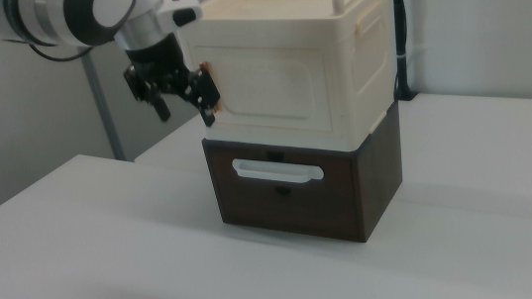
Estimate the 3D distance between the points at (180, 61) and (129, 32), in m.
0.10
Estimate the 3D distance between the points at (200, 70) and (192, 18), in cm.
7.9
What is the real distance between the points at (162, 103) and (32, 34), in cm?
27.4
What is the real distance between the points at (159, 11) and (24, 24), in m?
0.17
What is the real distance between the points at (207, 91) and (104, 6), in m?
0.22
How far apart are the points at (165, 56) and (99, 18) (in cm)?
15.6
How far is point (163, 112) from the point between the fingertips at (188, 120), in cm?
4.5
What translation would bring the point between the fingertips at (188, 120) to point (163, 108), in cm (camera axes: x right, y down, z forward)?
-4.2, -2.0, 0.2
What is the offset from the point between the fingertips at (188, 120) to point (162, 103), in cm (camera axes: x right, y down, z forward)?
-4.3, -2.8, -0.2
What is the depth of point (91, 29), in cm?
72.7
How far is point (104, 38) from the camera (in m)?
0.75
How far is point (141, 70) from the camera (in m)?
0.89
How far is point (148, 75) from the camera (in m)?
0.89
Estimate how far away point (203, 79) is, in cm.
91.1
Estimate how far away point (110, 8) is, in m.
0.74
